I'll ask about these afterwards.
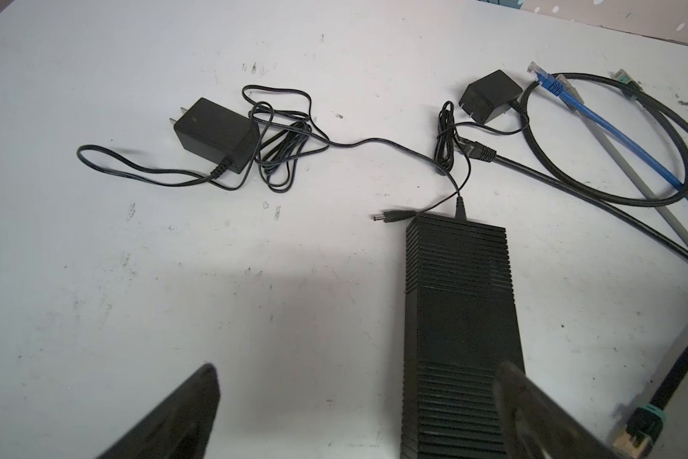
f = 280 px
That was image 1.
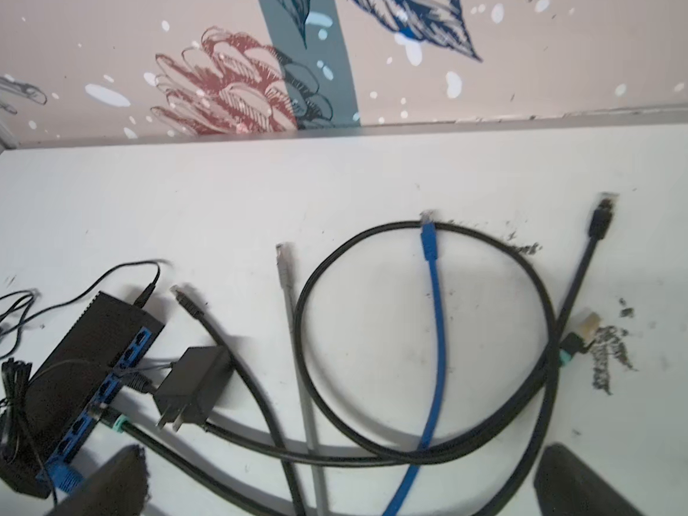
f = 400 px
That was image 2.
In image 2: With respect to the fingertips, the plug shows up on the left side of the frame.
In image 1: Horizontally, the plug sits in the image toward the left.
